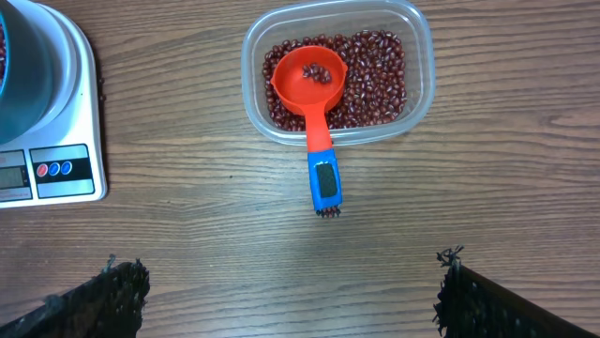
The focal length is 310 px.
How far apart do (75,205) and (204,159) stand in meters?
0.162

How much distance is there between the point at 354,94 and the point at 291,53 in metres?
0.072

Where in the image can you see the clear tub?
(424,65)

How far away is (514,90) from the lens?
30.9 centimetres

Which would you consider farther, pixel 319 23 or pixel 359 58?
pixel 359 58

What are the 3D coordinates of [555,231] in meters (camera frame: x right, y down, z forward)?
(0.259, 0.064, 0.303)

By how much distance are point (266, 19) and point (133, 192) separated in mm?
236

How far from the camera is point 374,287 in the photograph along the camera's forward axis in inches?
12.49

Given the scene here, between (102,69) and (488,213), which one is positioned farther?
(102,69)

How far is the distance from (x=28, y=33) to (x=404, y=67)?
1.121 feet

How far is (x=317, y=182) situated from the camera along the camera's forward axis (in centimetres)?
23.6

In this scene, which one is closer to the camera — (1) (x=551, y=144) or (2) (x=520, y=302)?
(2) (x=520, y=302)

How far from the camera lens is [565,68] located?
0.305 m

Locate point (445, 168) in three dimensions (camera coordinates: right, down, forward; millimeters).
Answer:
(153, 1, 313)

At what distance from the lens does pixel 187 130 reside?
337 millimetres

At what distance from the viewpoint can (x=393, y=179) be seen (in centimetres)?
31.7

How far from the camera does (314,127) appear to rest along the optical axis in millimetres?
248

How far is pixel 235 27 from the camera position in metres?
0.334

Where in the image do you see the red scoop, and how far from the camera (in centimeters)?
[309, 80], 29.7 centimeters
